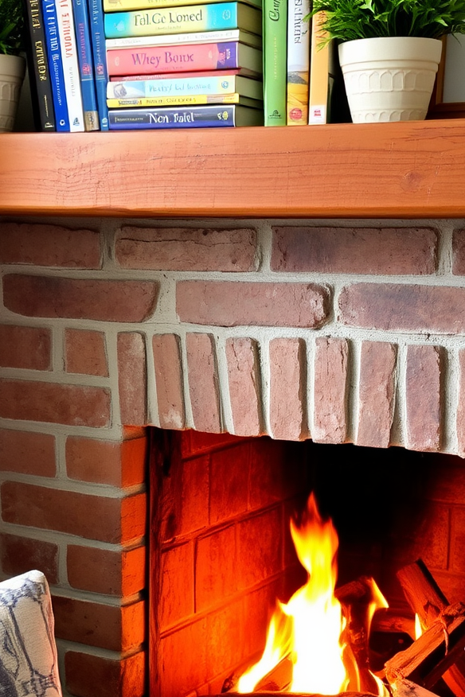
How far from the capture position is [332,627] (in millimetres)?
1988

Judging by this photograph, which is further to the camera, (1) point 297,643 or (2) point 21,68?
(1) point 297,643

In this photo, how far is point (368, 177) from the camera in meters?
1.26

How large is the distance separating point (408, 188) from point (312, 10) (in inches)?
11.9

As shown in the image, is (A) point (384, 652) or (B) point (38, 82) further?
(A) point (384, 652)

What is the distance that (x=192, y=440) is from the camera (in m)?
1.91

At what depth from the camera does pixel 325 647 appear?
197 cm

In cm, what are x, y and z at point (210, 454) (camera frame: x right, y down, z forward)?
(-4, 19, 197)

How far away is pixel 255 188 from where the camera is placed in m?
1.33

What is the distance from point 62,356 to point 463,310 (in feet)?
2.25

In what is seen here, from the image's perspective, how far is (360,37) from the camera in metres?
1.35

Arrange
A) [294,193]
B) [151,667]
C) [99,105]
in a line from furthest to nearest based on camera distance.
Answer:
[151,667], [99,105], [294,193]

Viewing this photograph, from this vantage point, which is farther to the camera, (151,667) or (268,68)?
(151,667)

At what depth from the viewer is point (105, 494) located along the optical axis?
176 centimetres

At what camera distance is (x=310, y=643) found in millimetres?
1983

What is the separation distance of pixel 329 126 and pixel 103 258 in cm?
56

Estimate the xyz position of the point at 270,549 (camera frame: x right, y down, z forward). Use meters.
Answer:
(0.08, 0.41, 2.20)

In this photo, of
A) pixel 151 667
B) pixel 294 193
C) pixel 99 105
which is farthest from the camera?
pixel 151 667

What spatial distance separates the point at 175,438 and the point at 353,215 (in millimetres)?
603

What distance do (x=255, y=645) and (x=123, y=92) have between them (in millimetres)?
1205

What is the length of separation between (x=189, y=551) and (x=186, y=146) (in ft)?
2.74

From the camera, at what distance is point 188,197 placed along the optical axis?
4.51 ft

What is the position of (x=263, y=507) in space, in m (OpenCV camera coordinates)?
(0.06, 0.32, 2.14)
